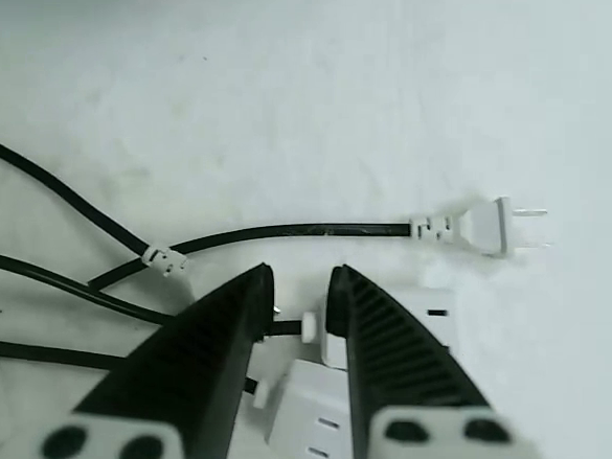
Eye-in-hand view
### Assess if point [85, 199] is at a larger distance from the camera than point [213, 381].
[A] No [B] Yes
[B]

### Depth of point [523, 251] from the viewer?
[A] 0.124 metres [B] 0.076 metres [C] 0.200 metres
[C]

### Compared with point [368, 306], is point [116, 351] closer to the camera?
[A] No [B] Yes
[A]

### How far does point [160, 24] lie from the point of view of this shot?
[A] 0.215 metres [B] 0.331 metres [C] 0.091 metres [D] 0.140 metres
[A]

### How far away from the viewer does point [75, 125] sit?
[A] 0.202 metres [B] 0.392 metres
[A]

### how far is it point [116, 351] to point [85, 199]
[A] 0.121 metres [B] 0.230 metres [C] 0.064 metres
[C]

